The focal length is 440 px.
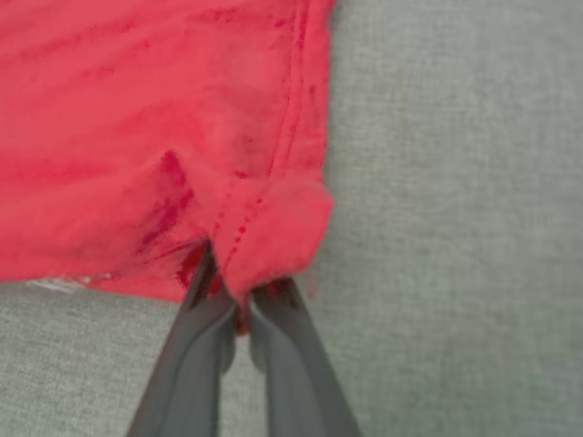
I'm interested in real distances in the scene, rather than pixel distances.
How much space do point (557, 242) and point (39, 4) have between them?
10.40 inches

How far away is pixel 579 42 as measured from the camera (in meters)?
0.20

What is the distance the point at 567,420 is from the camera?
0.442 feet

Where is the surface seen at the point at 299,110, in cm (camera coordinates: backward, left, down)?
(-18.0, -0.3, -4.4)

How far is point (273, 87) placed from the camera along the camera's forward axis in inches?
7.54

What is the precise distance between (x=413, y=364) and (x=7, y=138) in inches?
7.31

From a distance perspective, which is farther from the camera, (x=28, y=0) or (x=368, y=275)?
(x=28, y=0)

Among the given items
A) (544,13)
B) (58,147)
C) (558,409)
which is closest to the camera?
(558,409)

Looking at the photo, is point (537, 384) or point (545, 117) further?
point (545, 117)

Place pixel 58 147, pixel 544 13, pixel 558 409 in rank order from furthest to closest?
pixel 544 13 → pixel 58 147 → pixel 558 409

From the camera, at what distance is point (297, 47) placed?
0.652 ft

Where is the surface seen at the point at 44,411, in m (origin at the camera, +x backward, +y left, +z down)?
(-0.138, 0.083, 0.066)

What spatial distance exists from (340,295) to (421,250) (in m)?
0.03

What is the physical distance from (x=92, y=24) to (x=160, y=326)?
15.6cm

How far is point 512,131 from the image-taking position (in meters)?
0.18

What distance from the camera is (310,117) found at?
0.581 ft

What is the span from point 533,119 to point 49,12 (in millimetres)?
237

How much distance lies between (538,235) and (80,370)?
0.16 metres

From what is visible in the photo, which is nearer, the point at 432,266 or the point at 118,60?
the point at 432,266

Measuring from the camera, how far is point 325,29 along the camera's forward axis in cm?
20.0

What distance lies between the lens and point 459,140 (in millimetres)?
175

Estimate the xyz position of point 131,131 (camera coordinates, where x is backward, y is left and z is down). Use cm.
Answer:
(-17.6, 6.7, -3.7)

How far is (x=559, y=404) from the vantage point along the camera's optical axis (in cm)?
13.7
